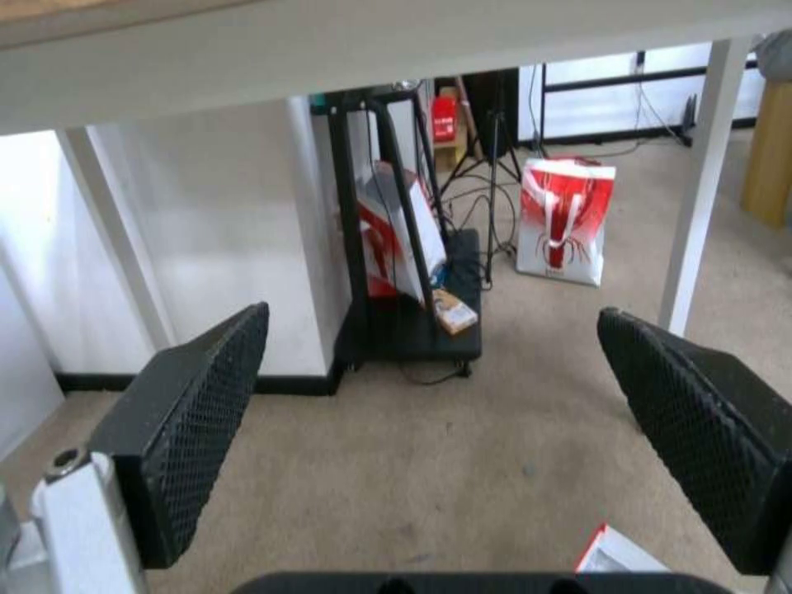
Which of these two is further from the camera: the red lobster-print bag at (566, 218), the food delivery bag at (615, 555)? The red lobster-print bag.
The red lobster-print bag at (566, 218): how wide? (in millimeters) 269 millimeters.
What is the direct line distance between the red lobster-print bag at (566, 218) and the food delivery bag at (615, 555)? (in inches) 39.9 inches.
